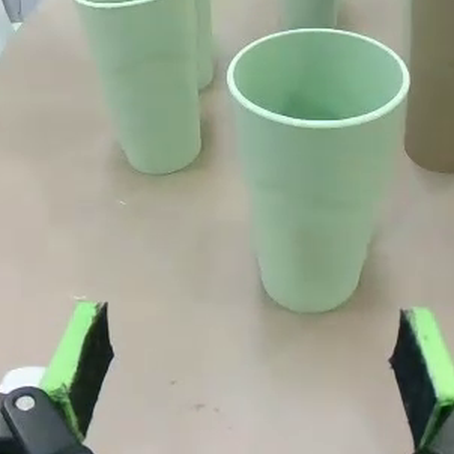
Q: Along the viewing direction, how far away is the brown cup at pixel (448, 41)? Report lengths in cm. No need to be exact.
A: 34 cm.
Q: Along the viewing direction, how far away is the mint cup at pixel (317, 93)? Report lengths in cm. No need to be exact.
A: 31 cm.
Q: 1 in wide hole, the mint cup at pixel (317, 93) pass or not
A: No.
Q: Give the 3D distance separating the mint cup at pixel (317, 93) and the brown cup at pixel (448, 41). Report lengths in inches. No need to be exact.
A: 4 in.
